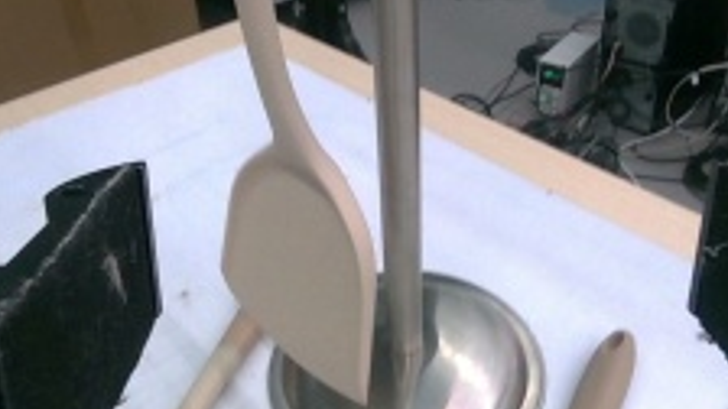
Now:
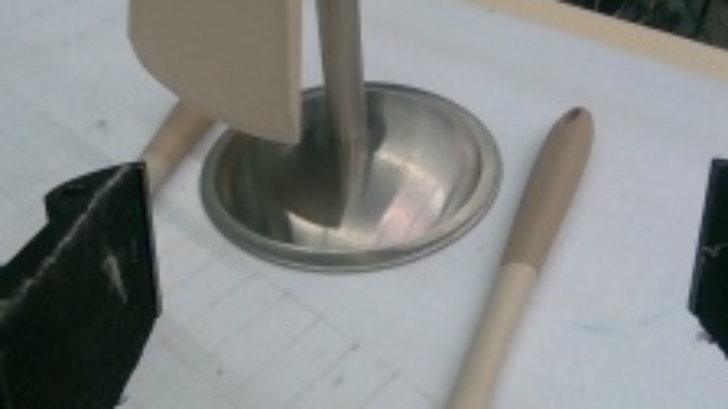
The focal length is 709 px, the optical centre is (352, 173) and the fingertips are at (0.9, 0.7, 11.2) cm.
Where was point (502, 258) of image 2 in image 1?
out of view
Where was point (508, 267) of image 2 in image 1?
out of view
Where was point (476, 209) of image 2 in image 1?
out of view
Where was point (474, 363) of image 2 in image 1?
out of view
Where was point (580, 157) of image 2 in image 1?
[620, 390]
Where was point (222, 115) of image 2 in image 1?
[297, 353]
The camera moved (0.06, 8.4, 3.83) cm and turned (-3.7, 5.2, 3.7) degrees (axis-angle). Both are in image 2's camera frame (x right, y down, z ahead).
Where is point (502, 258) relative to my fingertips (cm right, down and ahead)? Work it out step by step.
Same point in image 1: out of view, so can't triangulate
Depth ≈ 28.5 cm
Right of the camera = (x - centre x) · depth / focal length = (502 - 352) · 28.5 / 709 = 6.0 cm
Down from the camera = (y - centre y) · depth / focal length = (258 - 173) · 28.5 / 709 = 3.4 cm
Offset = (right, down, depth) - fingertips = (6.0, 3.4, 28.5) - (0.9, 0.7, 11.2) = (5.1, 2.7, 17.3) cm
Between the fingers? no
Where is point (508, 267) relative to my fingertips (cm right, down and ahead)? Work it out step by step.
Same point in image 1: out of view, so can't triangulate
Depth ≈ 27.5 cm
Right of the camera = (x - centre x) · depth / focal length = (508 - 352) · 27.5 / 709 = 6.1 cm
Down from the camera = (y - centre y) · depth / focal length = (267 - 173) · 27.5 / 709 = 3.6 cm
Offset = (right, down, depth) - fingertips = (6.1, 3.6, 27.5) - (0.9, 0.7, 11.2) = (5.2, 2.9, 16.3) cm
Between the fingers? no
